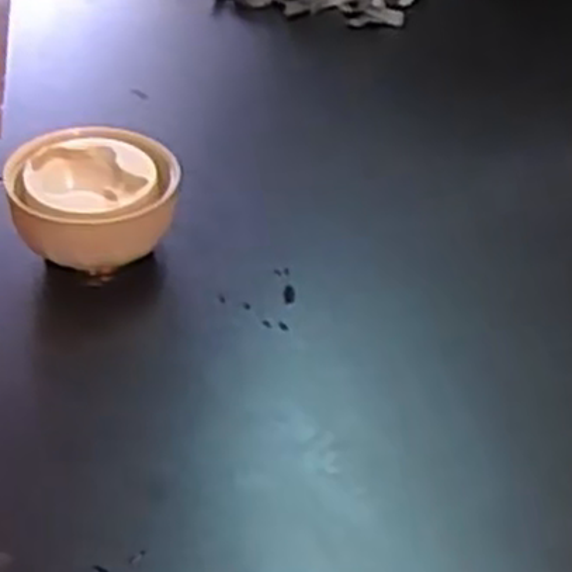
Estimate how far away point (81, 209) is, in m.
0.528
